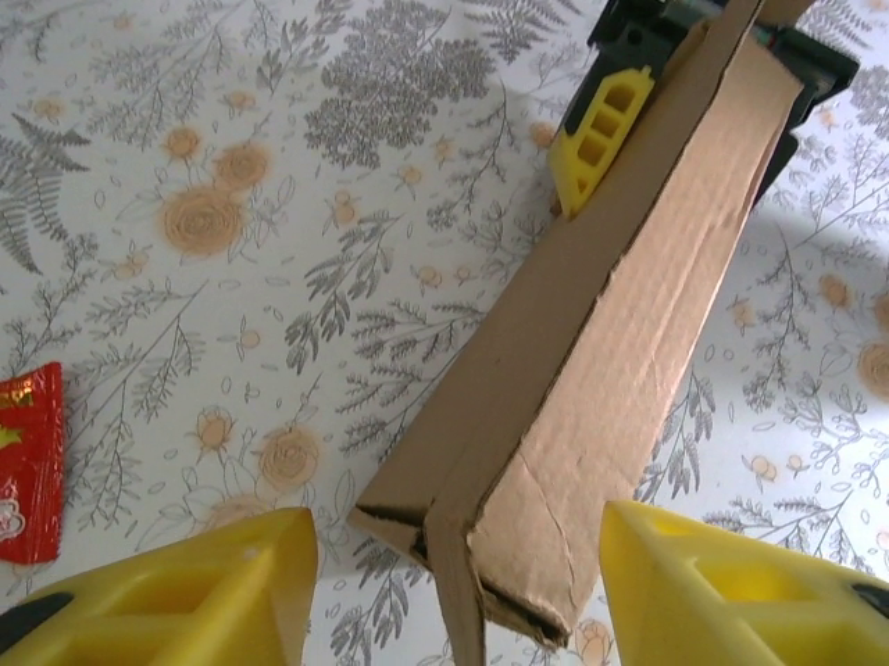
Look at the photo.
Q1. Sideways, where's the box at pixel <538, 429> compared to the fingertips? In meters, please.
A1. 0.018 m to the right

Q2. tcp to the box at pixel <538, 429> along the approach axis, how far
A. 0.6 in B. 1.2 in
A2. B

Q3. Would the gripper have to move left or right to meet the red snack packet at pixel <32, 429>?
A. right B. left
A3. B

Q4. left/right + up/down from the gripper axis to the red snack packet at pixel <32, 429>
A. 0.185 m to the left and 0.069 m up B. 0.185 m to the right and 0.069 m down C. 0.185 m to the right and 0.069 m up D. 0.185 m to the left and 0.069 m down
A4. D

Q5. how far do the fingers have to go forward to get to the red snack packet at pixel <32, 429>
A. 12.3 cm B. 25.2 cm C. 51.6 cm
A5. A

